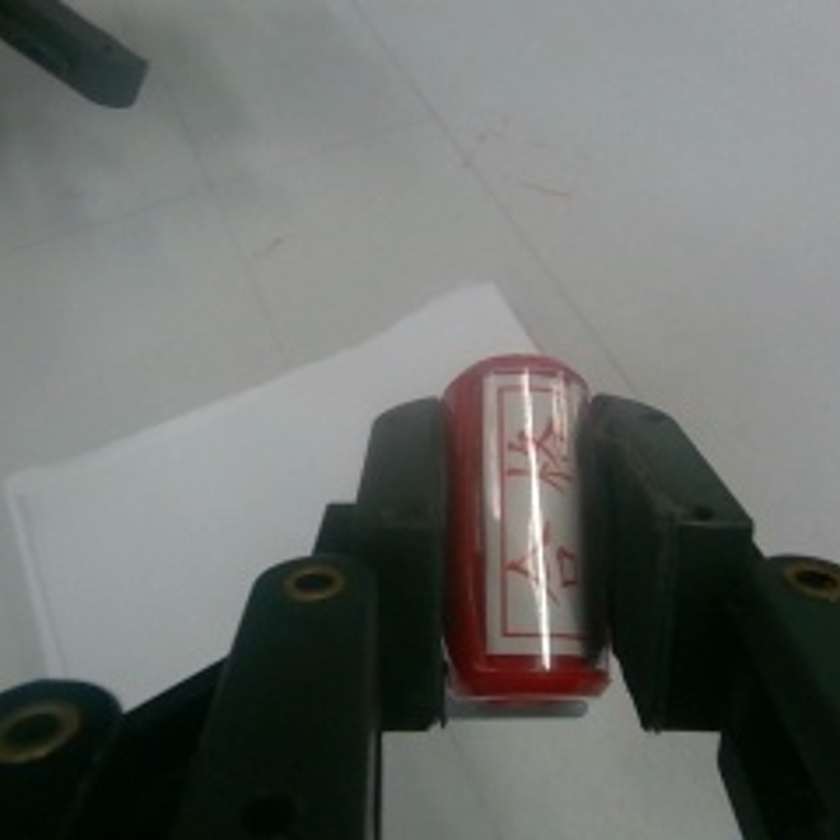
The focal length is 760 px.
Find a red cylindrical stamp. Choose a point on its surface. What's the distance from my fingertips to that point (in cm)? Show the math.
Where the fingertips would meet: at (510, 463), depth ≈ 11.2 cm
Red cylindrical stamp: at (526, 638), depth ≈ 8.3 cm
Ahead = object depth - fingertip depth = 8.3 - 11.2 = -2.9 cm
Right of the fingertips ≈ 0.0 cm
Down from the fingertips ≈ 1.8 cm
Total distance = sqrt(ahead^2 + right^2 + down^2) = sqrt((-2.9)^2 + 0.0^2 + 1.8^2) = 3.4 cm
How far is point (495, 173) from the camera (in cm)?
28.4
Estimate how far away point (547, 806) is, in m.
0.171
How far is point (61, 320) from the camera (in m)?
0.251
